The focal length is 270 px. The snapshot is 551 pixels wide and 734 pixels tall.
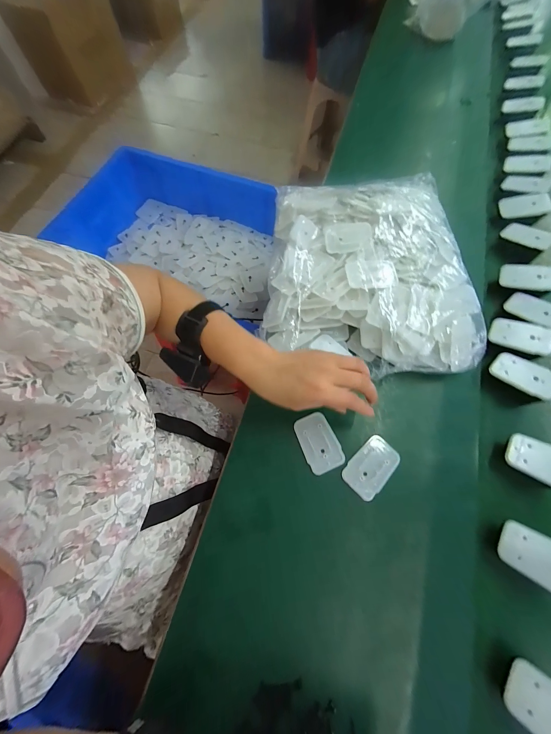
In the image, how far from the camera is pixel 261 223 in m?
0.730

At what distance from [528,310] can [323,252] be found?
0.976ft

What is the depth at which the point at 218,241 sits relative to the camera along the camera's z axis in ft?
2.296

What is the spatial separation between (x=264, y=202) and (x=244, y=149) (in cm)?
132.1

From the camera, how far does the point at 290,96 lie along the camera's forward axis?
144.6 centimetres

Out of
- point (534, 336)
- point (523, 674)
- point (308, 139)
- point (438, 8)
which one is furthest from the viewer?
point (308, 139)

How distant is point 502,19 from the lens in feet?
2.095

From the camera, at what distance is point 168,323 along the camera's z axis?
12.73 inches

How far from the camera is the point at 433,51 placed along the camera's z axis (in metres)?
0.688

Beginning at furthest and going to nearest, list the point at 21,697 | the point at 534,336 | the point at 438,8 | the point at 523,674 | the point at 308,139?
the point at 308,139
the point at 438,8
the point at 534,336
the point at 523,674
the point at 21,697

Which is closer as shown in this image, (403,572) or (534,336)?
(403,572)

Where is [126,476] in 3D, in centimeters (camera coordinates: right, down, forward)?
(-11.8, 8.6, 21.5)

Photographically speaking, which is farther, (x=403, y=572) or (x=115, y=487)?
(x=403, y=572)

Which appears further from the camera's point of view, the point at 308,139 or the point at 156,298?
the point at 308,139

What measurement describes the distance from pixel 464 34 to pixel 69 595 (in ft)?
4.398

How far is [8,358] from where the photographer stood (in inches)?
5.63

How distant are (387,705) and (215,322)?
417 millimetres

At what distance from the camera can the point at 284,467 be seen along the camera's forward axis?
0.359 metres

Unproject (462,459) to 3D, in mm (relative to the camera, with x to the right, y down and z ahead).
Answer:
(235, 116, 338)

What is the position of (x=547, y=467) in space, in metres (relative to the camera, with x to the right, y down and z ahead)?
(0.302, 0.111, 0.297)

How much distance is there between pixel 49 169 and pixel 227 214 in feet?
4.087

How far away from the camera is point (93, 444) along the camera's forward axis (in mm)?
189

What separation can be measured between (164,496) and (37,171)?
1762 mm
